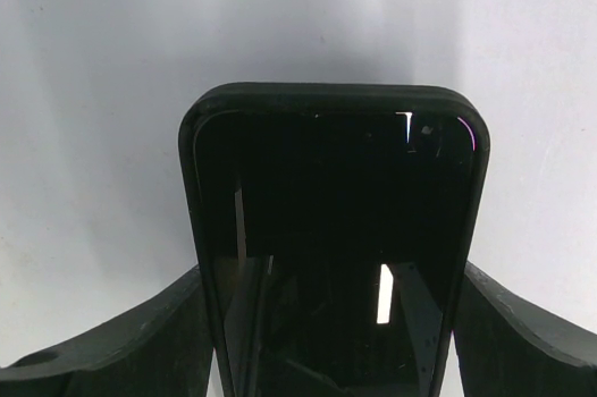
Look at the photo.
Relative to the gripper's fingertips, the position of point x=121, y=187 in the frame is higher.
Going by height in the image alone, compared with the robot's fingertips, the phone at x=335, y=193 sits higher.
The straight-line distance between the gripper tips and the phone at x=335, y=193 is 4.8cm.
